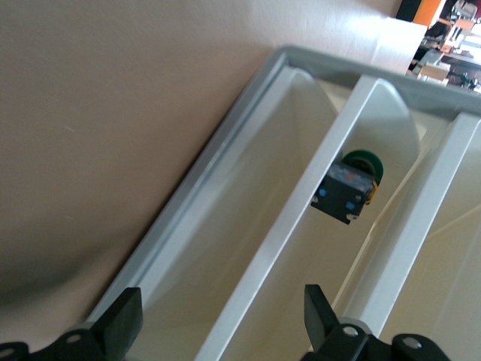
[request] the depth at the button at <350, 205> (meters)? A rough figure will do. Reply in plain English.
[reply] It's 0.21 metres away.
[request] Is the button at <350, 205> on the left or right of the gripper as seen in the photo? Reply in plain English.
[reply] It's right for the button at <350, 205>.
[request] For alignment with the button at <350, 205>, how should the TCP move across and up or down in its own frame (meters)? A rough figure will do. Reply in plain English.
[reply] It's 0.09 metres right and 0.04 metres up.
